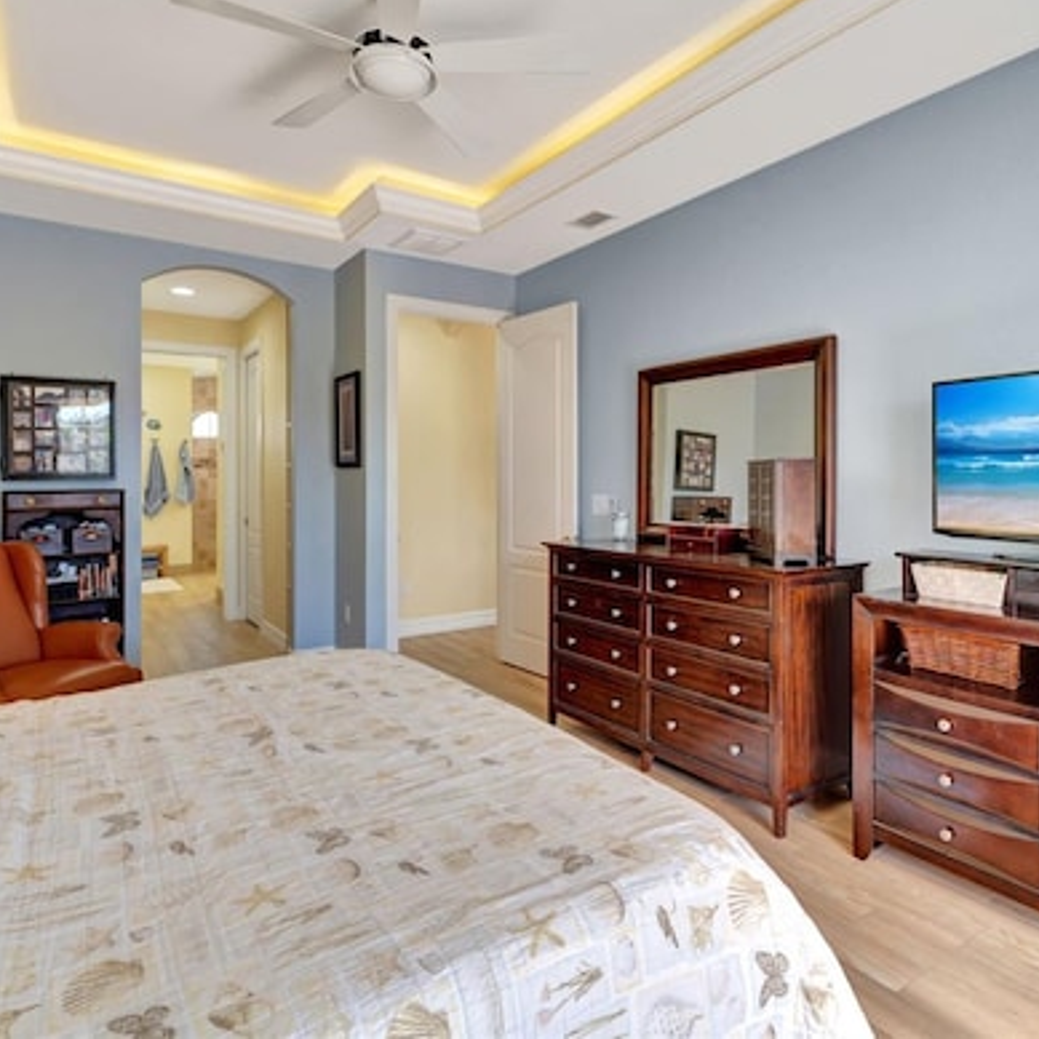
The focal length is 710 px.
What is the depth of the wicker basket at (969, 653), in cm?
221.9
